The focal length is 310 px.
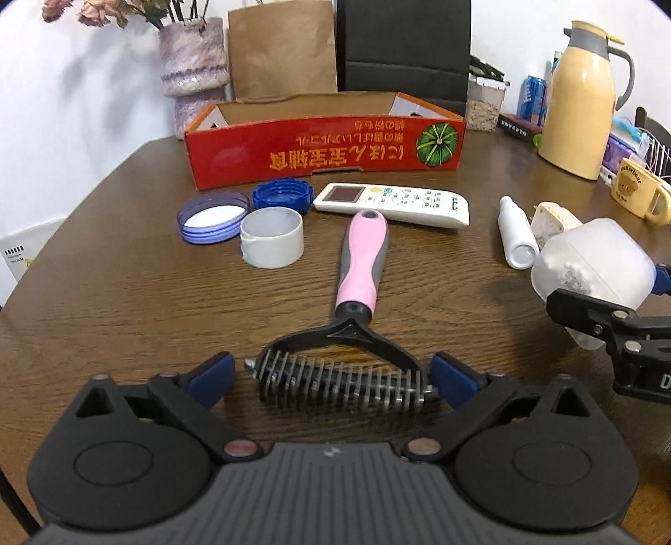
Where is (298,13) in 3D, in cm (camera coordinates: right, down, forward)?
(-6.6, -49.3, 41.9)

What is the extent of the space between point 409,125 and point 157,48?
56.9 centimetres

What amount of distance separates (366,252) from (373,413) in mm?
99

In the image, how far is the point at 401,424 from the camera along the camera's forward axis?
12.7cm

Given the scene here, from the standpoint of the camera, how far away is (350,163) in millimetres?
333

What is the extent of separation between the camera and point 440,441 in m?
0.062

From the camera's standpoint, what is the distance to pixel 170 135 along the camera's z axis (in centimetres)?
58.0

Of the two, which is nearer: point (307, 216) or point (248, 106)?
point (307, 216)

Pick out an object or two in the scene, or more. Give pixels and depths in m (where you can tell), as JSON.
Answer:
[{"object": "white bottle", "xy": [518, 241], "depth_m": 0.201}, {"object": "wooden table", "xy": [105, 302], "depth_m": 0.187}, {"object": "pink-handled pet comb", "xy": [361, 268], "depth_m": 0.181}, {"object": "open red cardboard box", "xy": [327, 147], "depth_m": 0.314}, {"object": "yellow thermos", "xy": [581, 101]}, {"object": "white remote", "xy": [394, 203], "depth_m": 0.247}]

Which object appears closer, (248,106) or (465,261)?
(465,261)

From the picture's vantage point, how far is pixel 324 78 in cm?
50.1

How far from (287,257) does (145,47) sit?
64.2cm

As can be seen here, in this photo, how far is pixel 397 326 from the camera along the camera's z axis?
0.576 ft

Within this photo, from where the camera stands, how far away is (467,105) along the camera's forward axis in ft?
1.767

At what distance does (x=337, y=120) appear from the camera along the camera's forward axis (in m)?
0.294

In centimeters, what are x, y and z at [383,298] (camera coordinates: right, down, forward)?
(3.0, 1.1, 19.3)

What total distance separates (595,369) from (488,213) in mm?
188
